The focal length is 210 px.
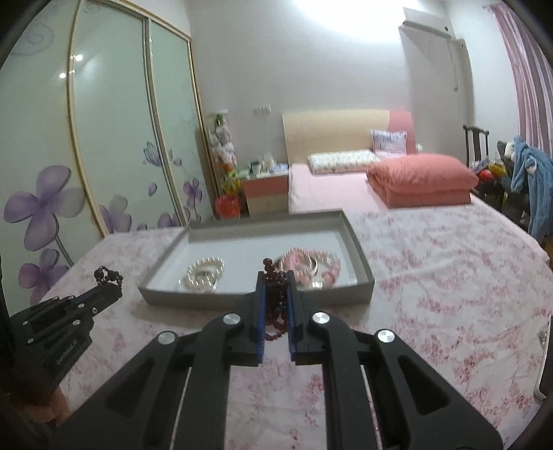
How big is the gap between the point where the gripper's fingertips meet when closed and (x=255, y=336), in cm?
5.8

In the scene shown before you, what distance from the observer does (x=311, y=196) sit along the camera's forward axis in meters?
1.409

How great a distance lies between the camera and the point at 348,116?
1932 millimetres

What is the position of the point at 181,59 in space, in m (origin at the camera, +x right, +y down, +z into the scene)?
(-0.984, -1.745, 1.547)

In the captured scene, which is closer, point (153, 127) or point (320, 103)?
point (153, 127)

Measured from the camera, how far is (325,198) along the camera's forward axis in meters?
1.350

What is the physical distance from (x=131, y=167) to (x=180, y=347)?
4.737 ft

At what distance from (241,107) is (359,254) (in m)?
2.256

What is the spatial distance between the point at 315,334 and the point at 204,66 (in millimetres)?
2672

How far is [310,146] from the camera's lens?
2.102 metres

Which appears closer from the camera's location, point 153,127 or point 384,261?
point 384,261

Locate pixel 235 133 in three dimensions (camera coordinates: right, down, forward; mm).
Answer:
(-446, -1025, 2169)

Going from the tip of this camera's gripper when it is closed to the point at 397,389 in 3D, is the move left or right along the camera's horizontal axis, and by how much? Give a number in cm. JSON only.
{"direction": "right", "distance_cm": 3.5}

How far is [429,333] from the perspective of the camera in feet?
0.546

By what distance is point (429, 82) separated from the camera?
1.616 meters

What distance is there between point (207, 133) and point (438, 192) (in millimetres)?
2234

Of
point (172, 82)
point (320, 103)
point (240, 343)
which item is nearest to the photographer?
point (240, 343)

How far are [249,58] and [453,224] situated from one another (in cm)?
240.8

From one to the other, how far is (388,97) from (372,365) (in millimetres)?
2616

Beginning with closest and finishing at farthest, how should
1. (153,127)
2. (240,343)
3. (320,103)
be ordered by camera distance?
(240,343), (153,127), (320,103)

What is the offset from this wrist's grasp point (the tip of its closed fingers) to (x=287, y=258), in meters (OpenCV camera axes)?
(0.017, 0.012, 0.183)

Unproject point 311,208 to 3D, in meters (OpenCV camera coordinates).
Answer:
(0.213, -0.105, 1.257)

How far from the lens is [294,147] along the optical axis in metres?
2.125

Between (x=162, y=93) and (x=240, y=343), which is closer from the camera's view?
(x=240, y=343)

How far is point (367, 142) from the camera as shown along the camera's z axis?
6.585 feet

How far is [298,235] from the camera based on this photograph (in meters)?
0.399

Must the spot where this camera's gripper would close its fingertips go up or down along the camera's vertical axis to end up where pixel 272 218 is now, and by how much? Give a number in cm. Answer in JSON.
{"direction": "up", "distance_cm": 5.0}
